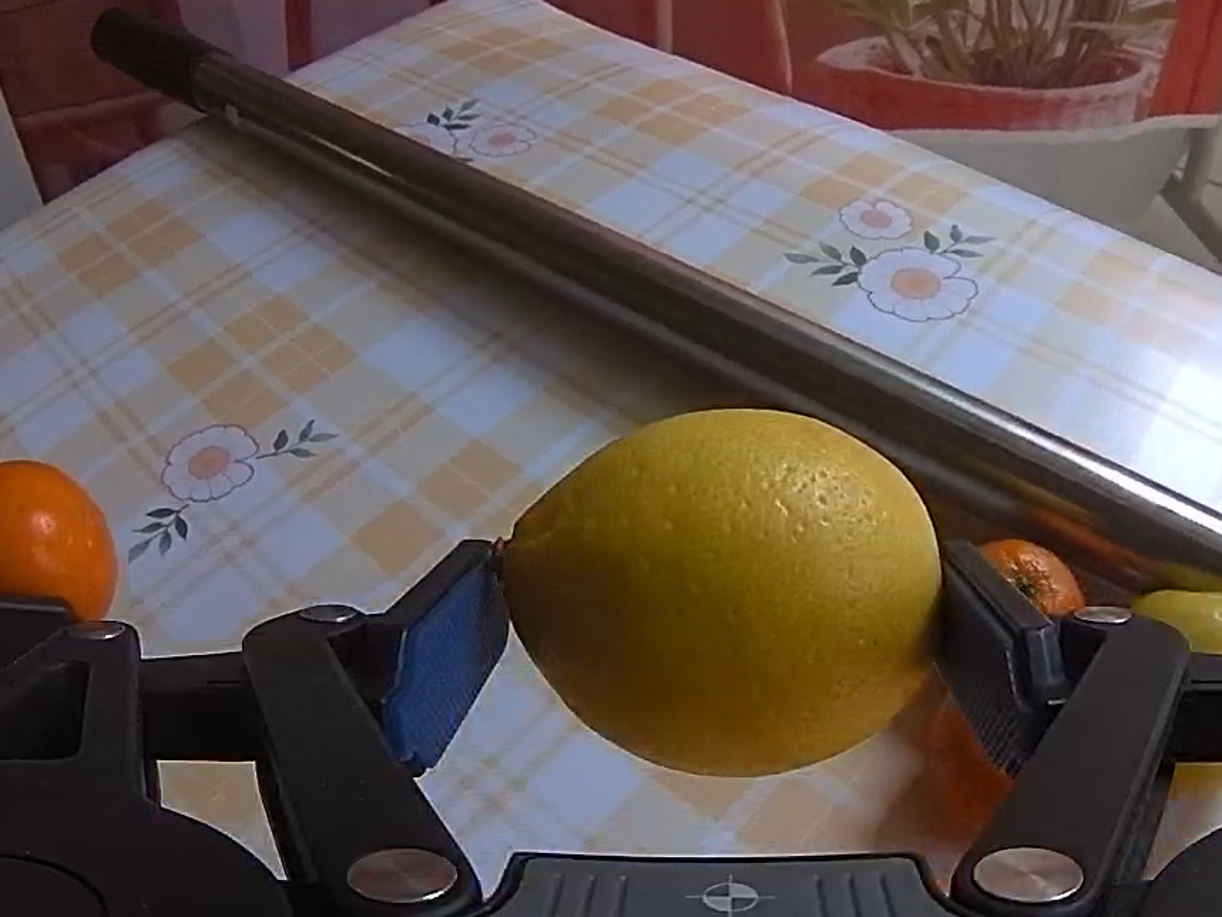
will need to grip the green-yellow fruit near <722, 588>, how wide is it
5.2 centimeters.
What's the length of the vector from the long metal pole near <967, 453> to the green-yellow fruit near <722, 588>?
15.6 centimeters.
